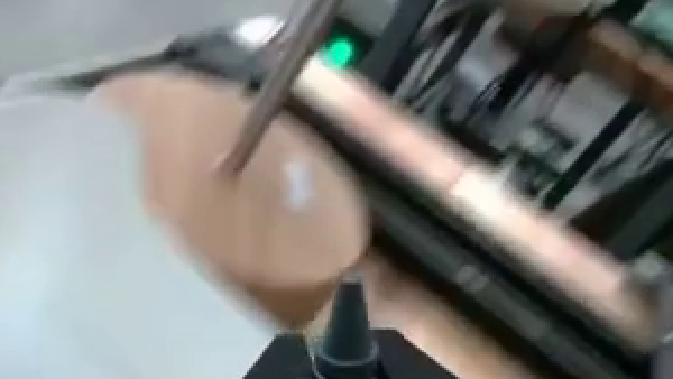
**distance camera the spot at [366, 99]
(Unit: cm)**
The spot at [366, 99] sits about 52.8 cm away.

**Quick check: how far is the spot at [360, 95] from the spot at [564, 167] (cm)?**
202.8 cm or so.

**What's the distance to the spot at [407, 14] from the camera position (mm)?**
Estimated at 1521 mm.

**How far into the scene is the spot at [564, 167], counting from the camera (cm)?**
243.0 cm.

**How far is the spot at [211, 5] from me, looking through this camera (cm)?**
296.9 cm, roughly.

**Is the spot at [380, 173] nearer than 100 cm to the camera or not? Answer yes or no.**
Yes.

